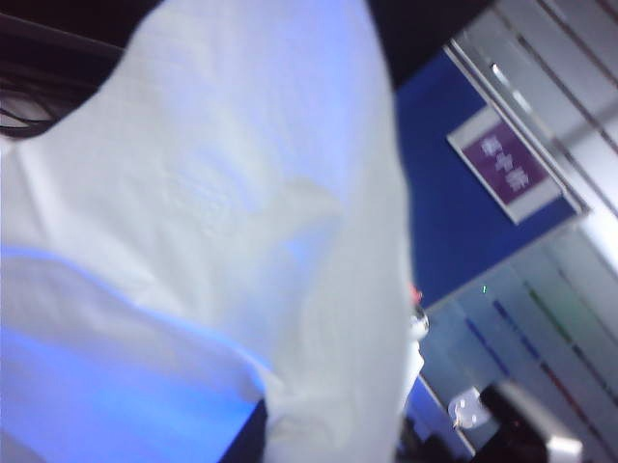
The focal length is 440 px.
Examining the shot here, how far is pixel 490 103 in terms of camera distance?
672 millimetres

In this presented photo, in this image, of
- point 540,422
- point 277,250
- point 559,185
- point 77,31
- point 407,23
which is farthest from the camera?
point 559,185

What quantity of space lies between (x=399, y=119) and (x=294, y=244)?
61.8cm

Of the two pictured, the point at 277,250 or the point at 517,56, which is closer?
the point at 277,250

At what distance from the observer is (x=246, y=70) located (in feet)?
0.506

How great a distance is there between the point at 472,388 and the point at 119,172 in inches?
29.77

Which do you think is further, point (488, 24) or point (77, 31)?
point (488, 24)

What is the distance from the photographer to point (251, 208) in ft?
0.485

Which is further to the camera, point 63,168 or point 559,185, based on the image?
point 559,185

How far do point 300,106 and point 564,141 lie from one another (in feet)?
2.216

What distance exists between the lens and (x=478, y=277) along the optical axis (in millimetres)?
699

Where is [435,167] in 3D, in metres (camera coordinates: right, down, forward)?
(0.190, -0.105, 0.704)

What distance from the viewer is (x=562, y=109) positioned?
0.691 metres

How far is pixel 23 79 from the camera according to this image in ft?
1.716

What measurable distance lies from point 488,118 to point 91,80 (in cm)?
56.6

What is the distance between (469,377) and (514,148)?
1.307 ft

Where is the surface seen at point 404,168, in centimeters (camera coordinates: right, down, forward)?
(14.3, -10.6, 72.0)

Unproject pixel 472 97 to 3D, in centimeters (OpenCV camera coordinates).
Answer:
(23.9, -20.8, 67.8)

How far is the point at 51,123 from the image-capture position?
521mm

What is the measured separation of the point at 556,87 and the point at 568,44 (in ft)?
0.215

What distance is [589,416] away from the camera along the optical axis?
0.707m

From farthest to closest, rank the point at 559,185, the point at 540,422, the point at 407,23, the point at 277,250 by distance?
the point at 559,185
the point at 407,23
the point at 540,422
the point at 277,250

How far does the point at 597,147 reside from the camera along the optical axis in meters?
0.679
